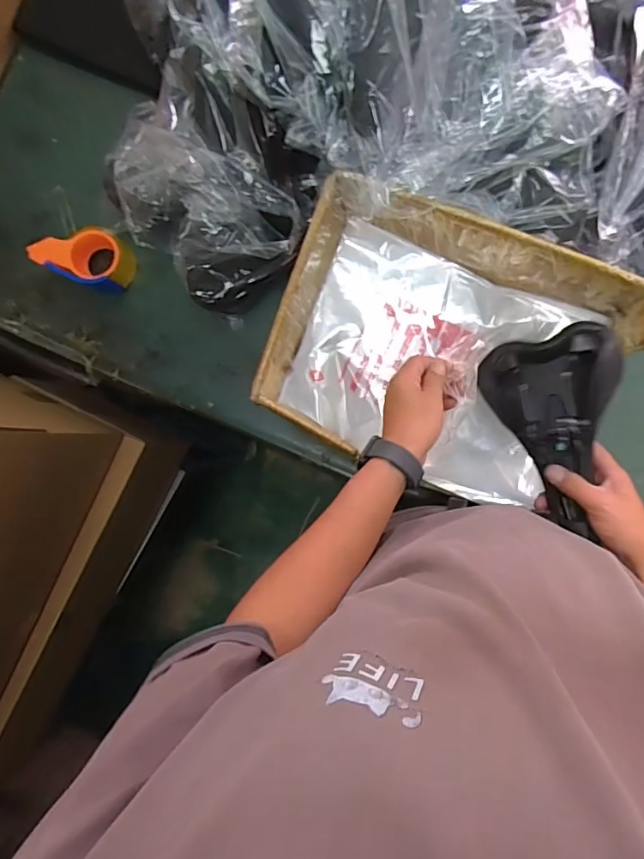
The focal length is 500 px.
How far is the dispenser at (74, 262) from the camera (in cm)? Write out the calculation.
Endpoints: (27, 245), (133, 280)
Real size ≈ 17.9 cm
Size in pixels = √((133 - 27)² + (280 - 245)²) = 112 px
Distance = focal length · real size / size in pixels = 500 · 17.9 / 112 = 79.9 cm
